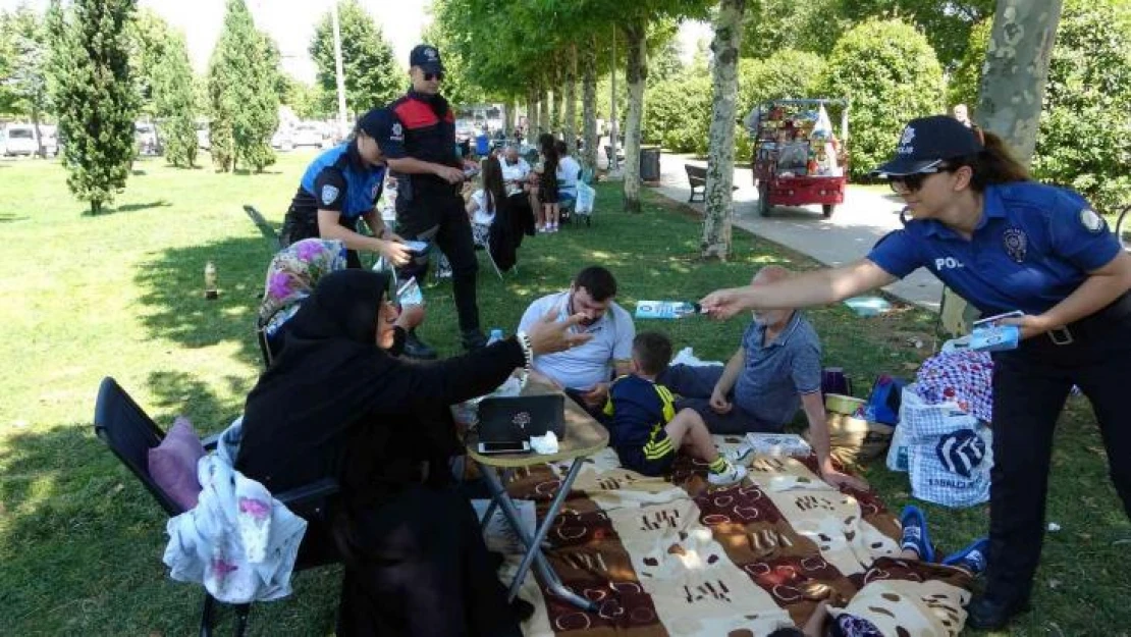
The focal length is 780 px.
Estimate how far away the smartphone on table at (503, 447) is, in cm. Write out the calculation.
Opposite edges: (477, 448), (530, 447)
Physical size ≈ 19.3 cm
Size in the image = √((530 - 477)² + (448 - 447)²) = 53 px
Distance from the camera = focal length · physical size / size in the image = 780 · 19.3 / 53 = 284.0 cm
